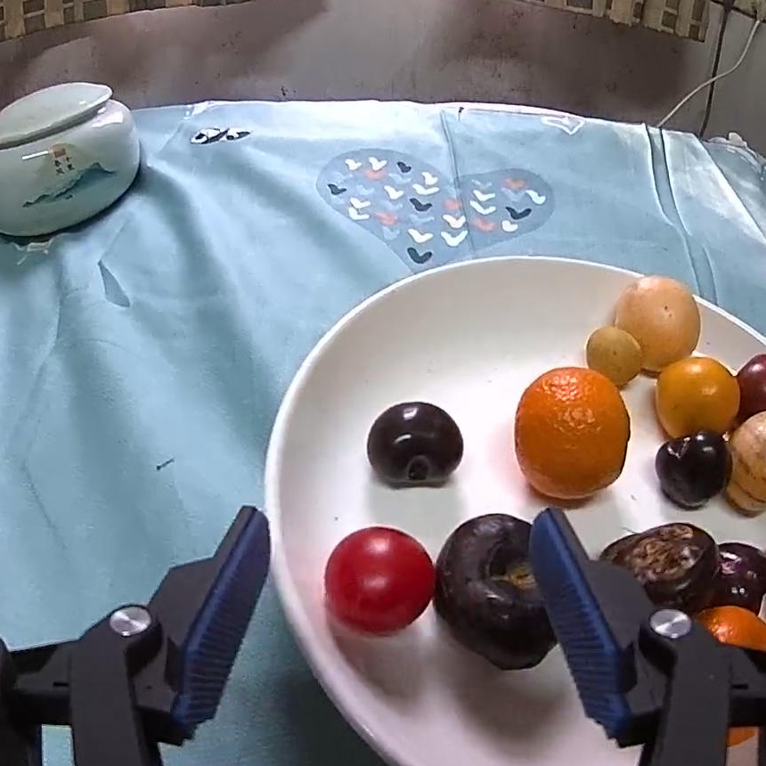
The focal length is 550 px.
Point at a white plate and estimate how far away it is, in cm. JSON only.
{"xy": [509, 752], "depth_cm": 12.5}
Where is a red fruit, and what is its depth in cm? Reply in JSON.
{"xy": [380, 574], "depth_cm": 12.8}
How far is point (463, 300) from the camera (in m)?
0.247
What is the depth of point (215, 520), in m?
0.185
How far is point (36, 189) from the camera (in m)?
0.292
